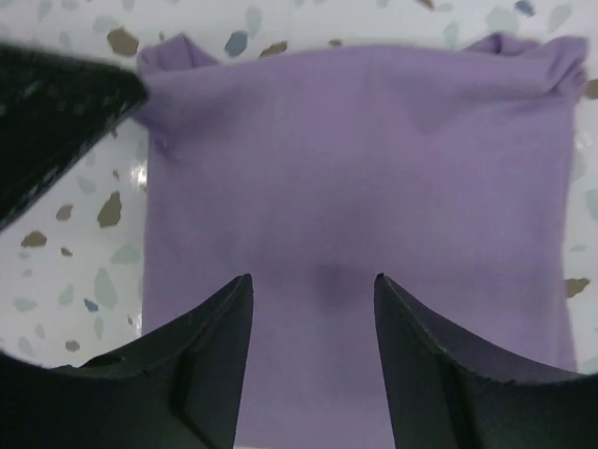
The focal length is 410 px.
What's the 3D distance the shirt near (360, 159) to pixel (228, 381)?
0.129 m.
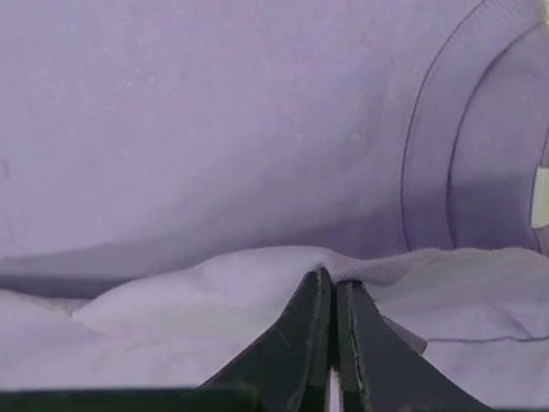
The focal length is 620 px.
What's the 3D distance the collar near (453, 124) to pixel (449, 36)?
0.036 m.
